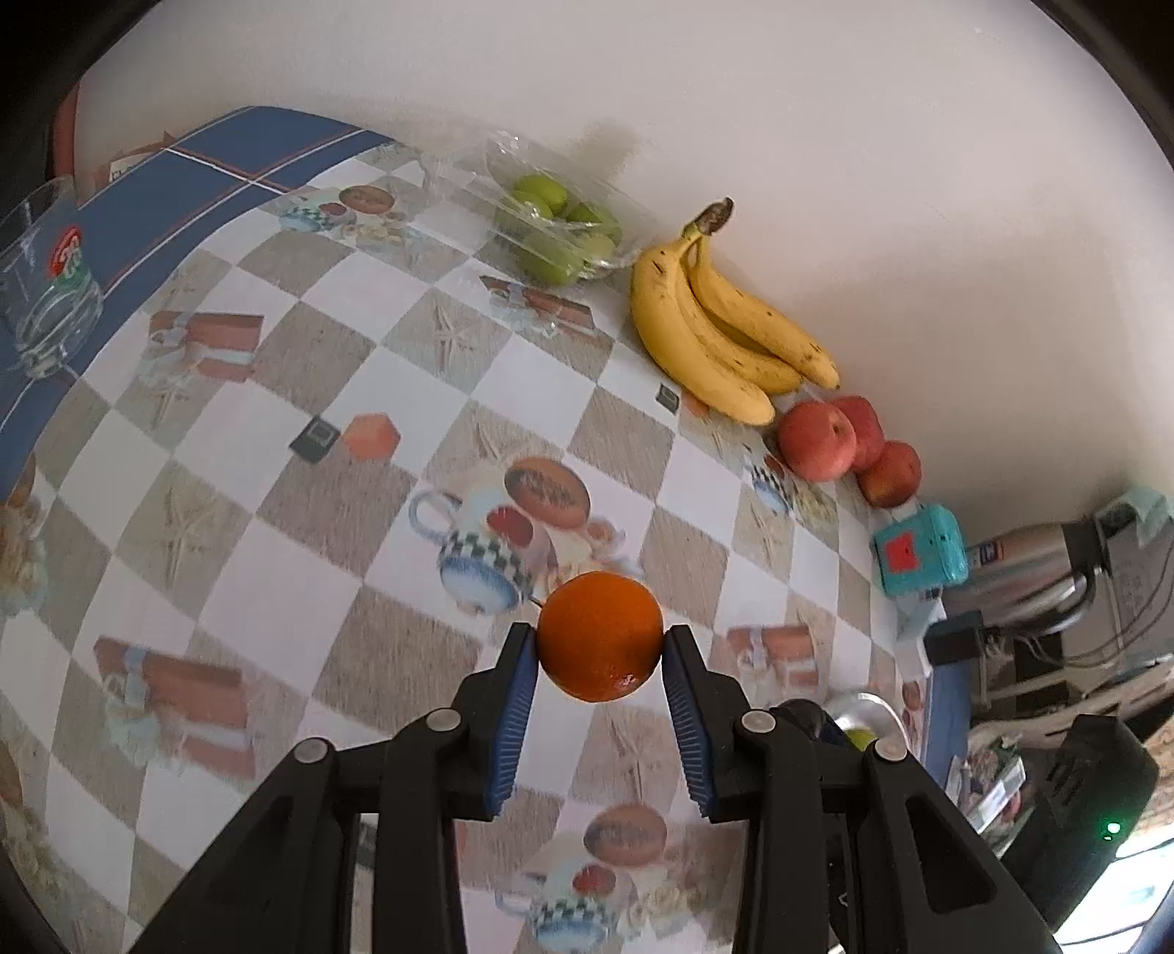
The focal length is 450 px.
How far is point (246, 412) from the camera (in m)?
0.185
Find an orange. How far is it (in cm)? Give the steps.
Position in the image: (601, 627)
Endpoints: (537, 636), (662, 636)
Apparent size = 662 − 537 = 125 px
Actual size ≈ 3.2 cm
Distance from the camera = focal length × actual size ÷ apparent size = 450 × 3.2 ÷ 125 = 11.5 cm
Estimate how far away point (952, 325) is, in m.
0.333
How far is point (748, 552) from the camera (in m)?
0.316
